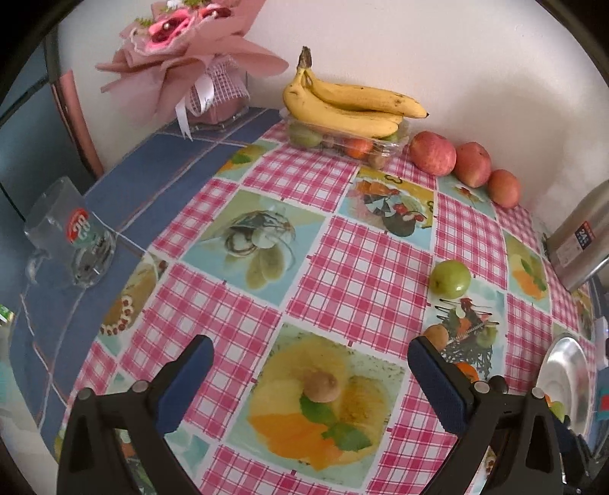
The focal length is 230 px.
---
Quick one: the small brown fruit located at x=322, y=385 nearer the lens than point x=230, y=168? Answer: yes
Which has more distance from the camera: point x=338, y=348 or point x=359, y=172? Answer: point x=359, y=172
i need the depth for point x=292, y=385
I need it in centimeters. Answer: approximately 16.9 centimetres
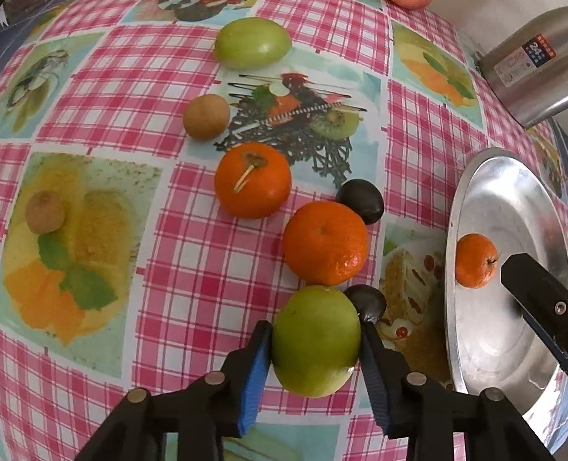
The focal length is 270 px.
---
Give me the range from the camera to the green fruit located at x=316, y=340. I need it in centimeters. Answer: approximately 9.4 centimetres
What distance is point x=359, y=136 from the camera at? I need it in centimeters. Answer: approximately 16.6 centimetres
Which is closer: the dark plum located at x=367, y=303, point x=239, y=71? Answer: the dark plum located at x=367, y=303
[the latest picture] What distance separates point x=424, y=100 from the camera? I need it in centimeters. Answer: approximately 19.2 centimetres
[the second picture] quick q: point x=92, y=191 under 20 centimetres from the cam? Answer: yes
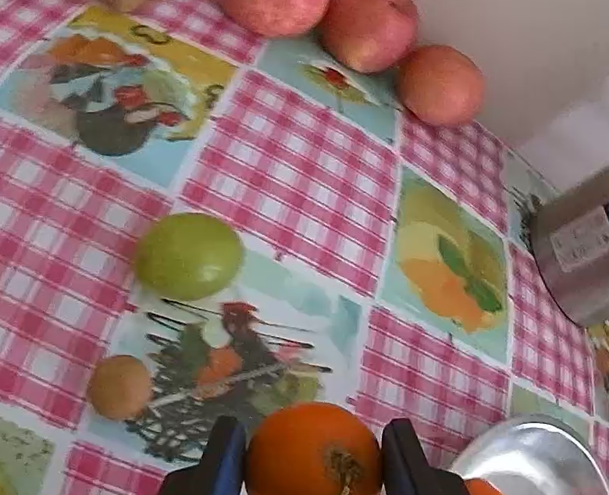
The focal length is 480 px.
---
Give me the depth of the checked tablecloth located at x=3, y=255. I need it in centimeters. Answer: approximately 18.5 centimetres
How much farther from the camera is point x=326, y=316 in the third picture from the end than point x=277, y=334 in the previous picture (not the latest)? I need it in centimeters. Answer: 9.7 centimetres
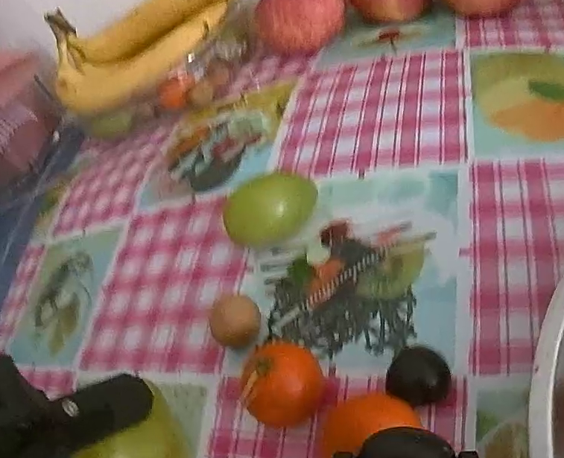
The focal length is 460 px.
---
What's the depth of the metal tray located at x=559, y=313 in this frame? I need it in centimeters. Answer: approximately 13.8 centimetres
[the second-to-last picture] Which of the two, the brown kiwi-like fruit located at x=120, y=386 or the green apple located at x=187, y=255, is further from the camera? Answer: the green apple
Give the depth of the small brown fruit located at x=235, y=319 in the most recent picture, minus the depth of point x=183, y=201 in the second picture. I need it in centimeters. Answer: 8.4 centimetres
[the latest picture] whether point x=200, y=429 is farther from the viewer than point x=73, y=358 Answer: no
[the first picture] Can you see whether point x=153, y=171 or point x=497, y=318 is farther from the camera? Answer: point x=153, y=171
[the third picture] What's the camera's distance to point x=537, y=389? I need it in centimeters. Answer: approximately 31.9 centimetres
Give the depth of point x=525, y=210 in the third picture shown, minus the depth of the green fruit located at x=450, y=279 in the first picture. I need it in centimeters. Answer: 23.9 centimetres
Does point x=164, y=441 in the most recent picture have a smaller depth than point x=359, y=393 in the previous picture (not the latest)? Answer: yes
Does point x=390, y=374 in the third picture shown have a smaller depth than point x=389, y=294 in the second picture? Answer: no
